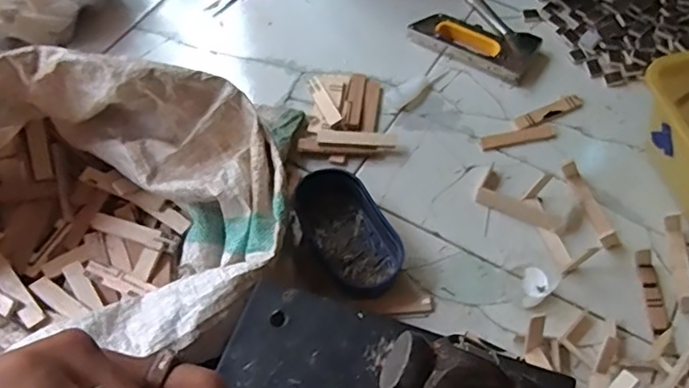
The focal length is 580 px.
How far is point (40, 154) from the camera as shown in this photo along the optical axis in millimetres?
691

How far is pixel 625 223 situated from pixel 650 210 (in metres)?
0.035

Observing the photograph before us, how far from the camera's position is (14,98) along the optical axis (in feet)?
1.941

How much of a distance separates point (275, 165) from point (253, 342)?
0.186 metres

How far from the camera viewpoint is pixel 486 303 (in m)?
0.618

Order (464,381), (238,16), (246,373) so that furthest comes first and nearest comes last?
(238,16), (246,373), (464,381)

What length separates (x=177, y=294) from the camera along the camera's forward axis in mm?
526

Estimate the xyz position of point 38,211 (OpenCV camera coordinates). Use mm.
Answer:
(-337, 21, 672)

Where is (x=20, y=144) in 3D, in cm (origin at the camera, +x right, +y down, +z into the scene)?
(-37.4, -5.7, 71.0)

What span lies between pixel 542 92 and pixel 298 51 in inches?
13.71

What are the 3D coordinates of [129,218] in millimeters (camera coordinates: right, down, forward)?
(-240, 28, 673)

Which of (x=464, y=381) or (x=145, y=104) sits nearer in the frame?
(x=464, y=381)

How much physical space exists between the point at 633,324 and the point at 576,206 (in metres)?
0.150

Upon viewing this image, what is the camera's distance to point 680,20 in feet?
2.551

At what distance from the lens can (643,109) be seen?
72.5cm

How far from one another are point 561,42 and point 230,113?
0.480 meters

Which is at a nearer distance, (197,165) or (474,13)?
(197,165)

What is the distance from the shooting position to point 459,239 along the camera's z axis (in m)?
0.658

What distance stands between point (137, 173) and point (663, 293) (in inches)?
22.65

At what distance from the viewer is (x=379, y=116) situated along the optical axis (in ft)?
2.471

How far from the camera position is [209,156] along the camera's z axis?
61.5 cm

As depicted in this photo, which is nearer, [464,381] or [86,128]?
[464,381]

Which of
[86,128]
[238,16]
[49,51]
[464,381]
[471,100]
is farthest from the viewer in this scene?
[238,16]
